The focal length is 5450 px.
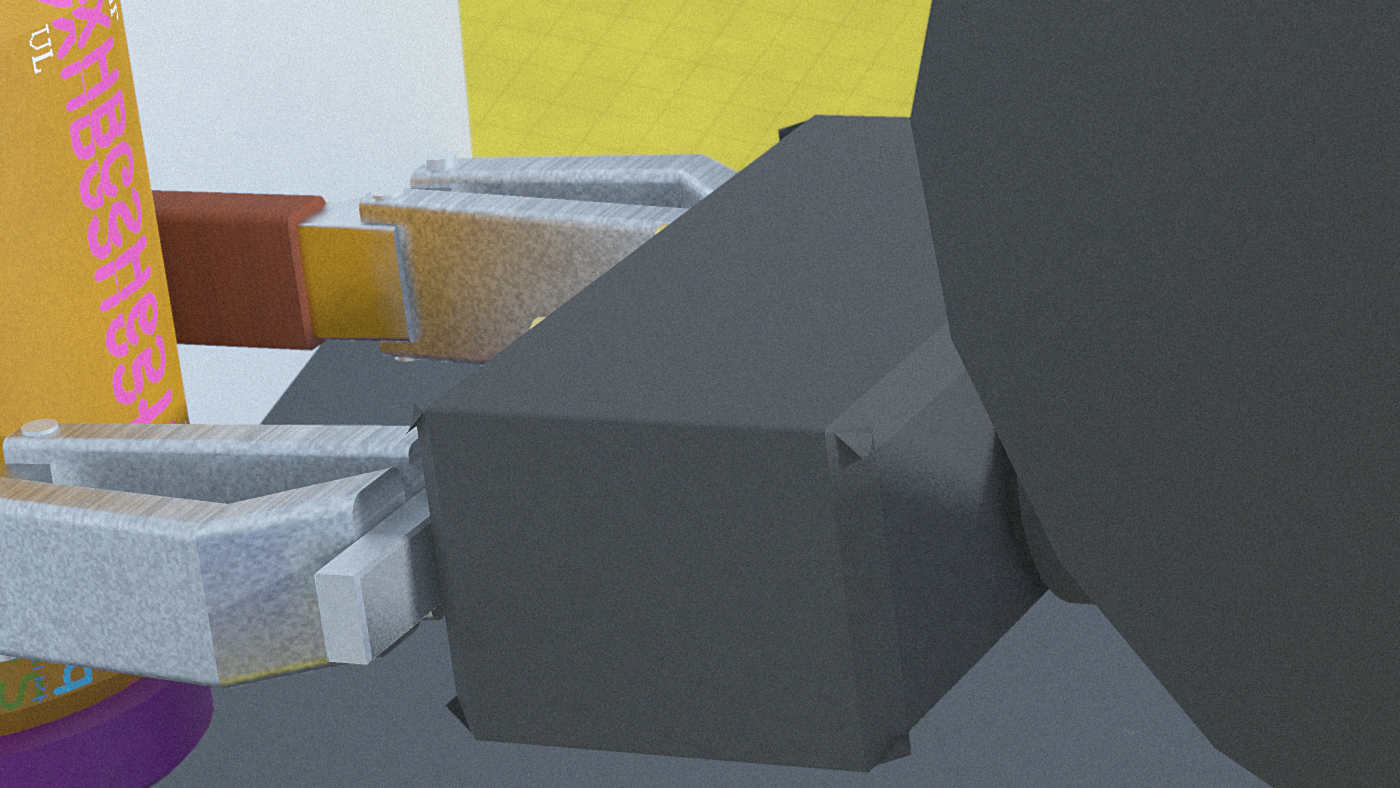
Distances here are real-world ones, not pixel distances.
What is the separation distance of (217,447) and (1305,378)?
0.27 meters

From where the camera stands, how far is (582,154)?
2.66 m

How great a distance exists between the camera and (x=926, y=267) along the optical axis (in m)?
0.65

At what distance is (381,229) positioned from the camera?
728 mm

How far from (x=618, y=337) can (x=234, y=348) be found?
40.2cm

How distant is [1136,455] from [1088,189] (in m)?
0.02

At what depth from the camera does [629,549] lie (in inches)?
24.20

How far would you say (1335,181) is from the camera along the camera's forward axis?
0.39 m

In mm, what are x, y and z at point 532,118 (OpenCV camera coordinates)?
(-82, -136, 2685)

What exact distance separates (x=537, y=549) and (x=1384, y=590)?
8.90 inches

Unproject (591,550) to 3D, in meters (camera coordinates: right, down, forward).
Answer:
(-0.012, 0.018, 0.617)

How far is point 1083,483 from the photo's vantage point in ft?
1.41

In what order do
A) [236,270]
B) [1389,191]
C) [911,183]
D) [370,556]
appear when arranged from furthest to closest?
[236,270] → [911,183] → [370,556] → [1389,191]

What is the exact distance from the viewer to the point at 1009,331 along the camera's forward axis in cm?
42.9

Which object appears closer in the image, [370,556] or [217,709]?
[370,556]

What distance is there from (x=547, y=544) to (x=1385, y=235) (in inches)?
9.60

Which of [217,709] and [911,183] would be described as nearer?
[911,183]

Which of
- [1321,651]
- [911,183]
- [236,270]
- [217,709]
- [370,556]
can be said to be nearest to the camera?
[1321,651]

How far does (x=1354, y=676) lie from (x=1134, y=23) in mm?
54

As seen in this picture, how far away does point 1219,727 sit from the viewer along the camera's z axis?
43.0 centimetres

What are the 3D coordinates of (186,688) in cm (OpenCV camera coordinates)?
(-6.8, 3.9, 72.7)

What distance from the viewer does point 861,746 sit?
611 mm
